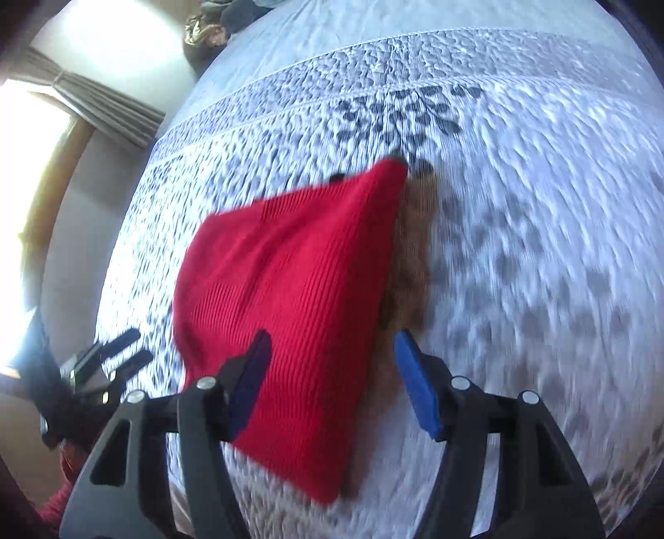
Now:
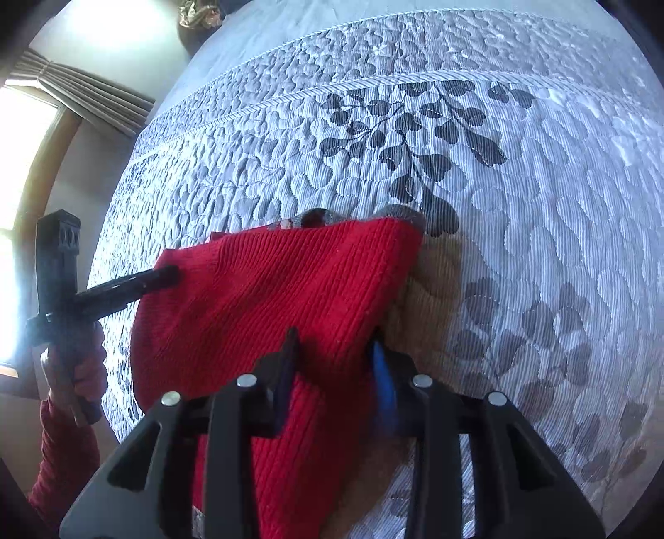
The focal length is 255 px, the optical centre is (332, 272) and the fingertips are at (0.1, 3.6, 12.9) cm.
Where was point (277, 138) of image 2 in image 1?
[301, 133]
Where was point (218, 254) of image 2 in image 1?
[262, 212]
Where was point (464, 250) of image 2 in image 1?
[439, 185]
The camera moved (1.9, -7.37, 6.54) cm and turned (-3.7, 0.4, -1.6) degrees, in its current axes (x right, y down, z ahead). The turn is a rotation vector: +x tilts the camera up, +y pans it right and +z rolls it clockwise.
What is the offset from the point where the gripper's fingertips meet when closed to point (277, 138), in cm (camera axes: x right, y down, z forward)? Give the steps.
In image 1: (301, 133)
Lens distortion: too large to triangulate
Estimated depth ≈ 23.2 cm
Right of the camera ≈ -5.7 cm
Down from the camera ≈ -13.8 cm
From the fingertips = (right, down, depth) - fingertips = (-5.7, -13.8, 23.2) - (0.1, 3.6, 12.9) = (-5.8, -17.4, 10.3) cm
Would closing now pinch that exact spot? no
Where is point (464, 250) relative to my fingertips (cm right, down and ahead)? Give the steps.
In image 1: (439, 185)
Lens distortion: too large to triangulate
Estimated depth ≈ 12.5 cm
Right of the camera ≈ 7.2 cm
Down from the camera ≈ -1.2 cm
From the fingertips = (right, down, depth) - fingertips = (7.2, -1.2, 12.5) - (0.1, 3.6, 12.9) = (7.1, -4.8, -0.4) cm
Would closing now pinch that exact spot? no
